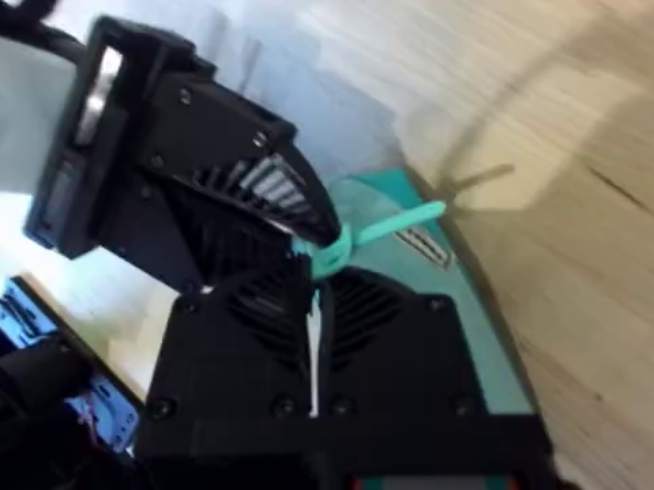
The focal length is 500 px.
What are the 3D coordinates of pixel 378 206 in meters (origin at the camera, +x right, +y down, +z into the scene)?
(0.025, -0.019, 0.248)

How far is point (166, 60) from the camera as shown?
0.189 meters

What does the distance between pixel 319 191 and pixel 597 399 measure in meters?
0.197

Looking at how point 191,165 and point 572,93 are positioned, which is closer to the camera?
point 191,165

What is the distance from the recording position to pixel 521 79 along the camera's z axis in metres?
0.254

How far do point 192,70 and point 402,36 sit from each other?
0.126 metres

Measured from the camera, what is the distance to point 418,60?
0.898 ft

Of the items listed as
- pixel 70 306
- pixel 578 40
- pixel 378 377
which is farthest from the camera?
pixel 70 306

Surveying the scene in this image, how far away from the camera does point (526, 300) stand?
280 millimetres

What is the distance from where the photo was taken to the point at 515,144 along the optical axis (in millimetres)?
263

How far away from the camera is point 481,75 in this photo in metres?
0.262

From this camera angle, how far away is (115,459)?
1.592ft

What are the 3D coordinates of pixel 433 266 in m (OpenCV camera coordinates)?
(0.050, 0.010, 0.236)

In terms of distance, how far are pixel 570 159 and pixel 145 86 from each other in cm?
20.3

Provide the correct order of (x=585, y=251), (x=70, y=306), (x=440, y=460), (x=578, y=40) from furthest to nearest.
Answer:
(x=70, y=306) → (x=585, y=251) → (x=578, y=40) → (x=440, y=460)

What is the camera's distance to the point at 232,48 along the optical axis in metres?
0.323

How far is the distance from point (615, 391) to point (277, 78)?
26.5 centimetres

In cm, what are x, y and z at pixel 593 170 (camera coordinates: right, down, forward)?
(13.1, -3.7, 25.0)

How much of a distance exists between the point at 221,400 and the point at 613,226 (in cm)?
22.1

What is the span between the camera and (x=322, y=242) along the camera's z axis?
0.684ft

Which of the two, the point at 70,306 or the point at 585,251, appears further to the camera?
the point at 70,306

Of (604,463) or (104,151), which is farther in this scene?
(604,463)

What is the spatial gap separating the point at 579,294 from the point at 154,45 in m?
0.237
